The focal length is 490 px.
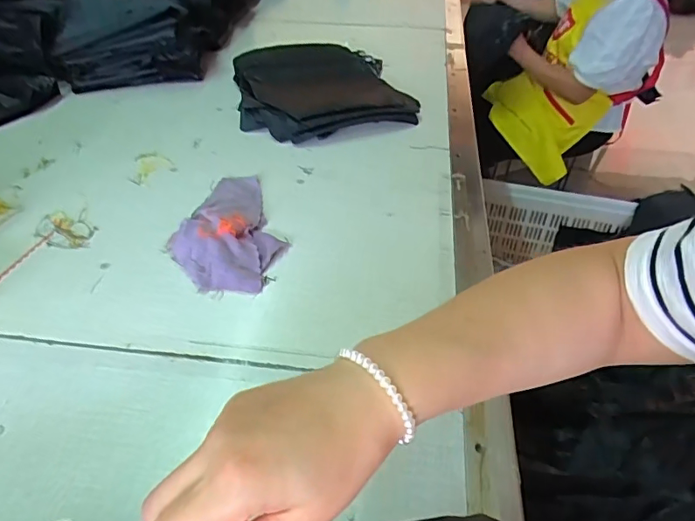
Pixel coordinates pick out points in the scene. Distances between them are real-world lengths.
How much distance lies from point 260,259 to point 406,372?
45.0cm

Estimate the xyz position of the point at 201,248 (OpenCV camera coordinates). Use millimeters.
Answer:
(-190, -15, 640)

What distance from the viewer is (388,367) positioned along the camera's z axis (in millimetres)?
236

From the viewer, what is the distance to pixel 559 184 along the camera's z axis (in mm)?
1588

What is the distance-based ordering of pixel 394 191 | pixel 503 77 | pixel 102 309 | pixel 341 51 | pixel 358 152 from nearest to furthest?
pixel 102 309 → pixel 394 191 → pixel 358 152 → pixel 341 51 → pixel 503 77

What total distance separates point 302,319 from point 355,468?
384mm

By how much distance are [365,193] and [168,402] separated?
0.424m

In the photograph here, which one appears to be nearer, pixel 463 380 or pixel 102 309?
pixel 463 380

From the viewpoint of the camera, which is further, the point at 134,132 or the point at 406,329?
the point at 134,132

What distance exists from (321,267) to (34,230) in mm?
425

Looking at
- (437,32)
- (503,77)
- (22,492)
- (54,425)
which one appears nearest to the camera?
(22,492)

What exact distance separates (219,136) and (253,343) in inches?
18.74

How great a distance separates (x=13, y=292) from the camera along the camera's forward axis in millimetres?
624

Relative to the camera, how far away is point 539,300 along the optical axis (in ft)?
0.948

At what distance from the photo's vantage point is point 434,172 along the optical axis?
2.650 ft

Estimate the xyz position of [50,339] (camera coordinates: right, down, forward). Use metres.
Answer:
(-0.344, 0.092, 0.569)

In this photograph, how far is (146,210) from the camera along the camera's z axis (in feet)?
2.444

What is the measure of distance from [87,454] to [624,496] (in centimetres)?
67.2

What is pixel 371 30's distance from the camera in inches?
58.67

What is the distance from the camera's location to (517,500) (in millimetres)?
453

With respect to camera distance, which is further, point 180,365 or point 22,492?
point 180,365

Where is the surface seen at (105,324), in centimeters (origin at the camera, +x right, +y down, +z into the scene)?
(-28.9, 7.7, 58.6)

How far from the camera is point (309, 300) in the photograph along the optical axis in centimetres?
61.8
